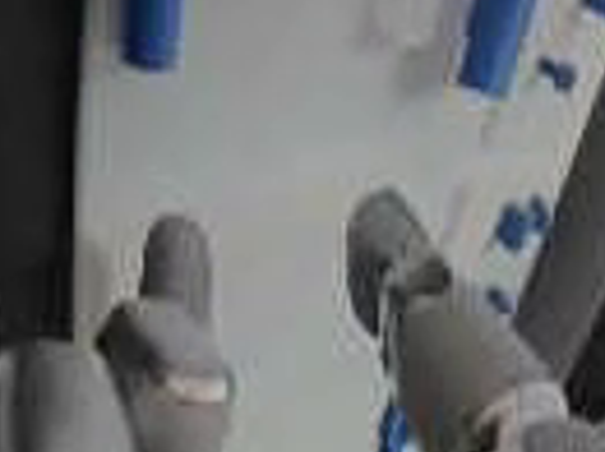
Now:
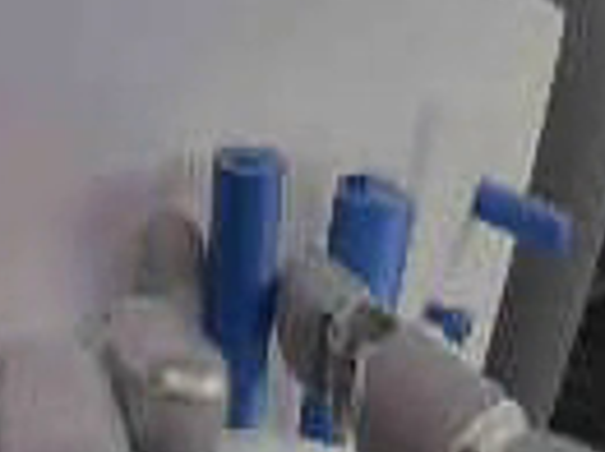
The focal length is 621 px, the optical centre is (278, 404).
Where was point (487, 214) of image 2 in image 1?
[597, 4]
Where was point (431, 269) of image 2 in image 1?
[550, 22]
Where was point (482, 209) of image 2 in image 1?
out of view
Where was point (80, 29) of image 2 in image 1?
out of view
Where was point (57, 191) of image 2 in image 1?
out of view
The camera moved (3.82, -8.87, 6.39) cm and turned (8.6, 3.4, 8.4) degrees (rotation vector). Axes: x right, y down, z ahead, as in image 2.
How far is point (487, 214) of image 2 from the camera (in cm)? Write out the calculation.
Match in image 1: (597, 4)
Lens distortion: too large to triangulate
Depth by eye ~ 25.5 cm
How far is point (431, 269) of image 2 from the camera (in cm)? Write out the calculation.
Match in image 1: (550, 22)
Lens distortion: too large to triangulate
Depth by eye ~ 25.1 cm
